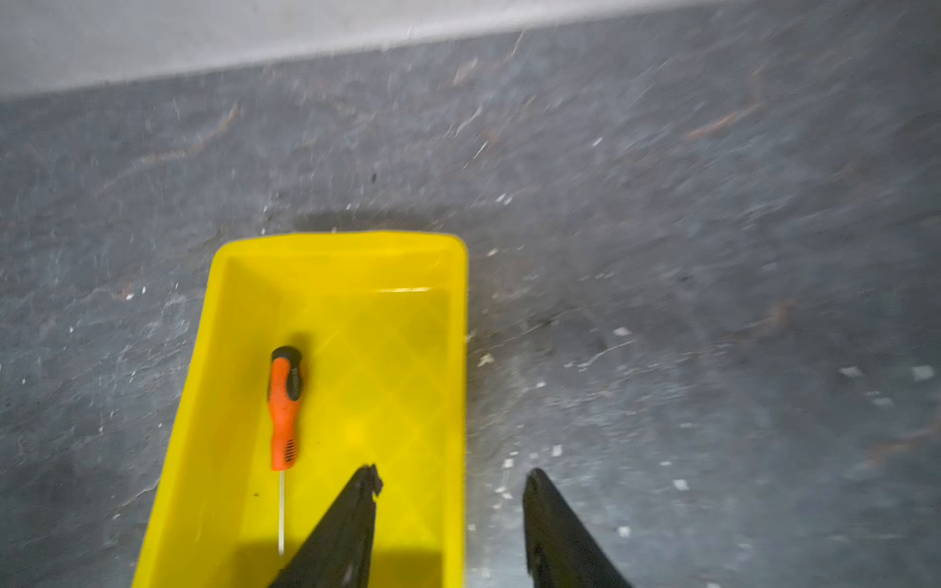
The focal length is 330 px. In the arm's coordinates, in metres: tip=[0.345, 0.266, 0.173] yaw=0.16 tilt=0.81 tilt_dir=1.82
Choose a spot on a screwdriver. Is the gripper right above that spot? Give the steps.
Screwdriver: at (285, 384)
Going straight down, the gripper lands at: (471, 440)
Gap right in the picture ≈ -0.136 m
Gap up in the picture ≈ 0.038 m
Picture right, in the arm's axes = (cos(yaw), sin(yaw)) = (cos(0.16), sin(0.16)) = (0.987, 0.159)
Picture up, in the arm's axes = (-sin(yaw), cos(yaw)) = (-0.159, 0.987)
Move = gap right × picture right + gap up × picture up = -0.136 × (0.987, 0.159) + 0.038 × (-0.159, 0.987) = (-0.140, 0.016) m
New position = tip + move = (0.345, 0.266) + (-0.140, 0.016) = (0.205, 0.282) m
Length of the move = √((-0.140)² + 0.016²) = 0.141 m
Lined up (within 0.02 m)? 0.141 ≥ 0.02, so no
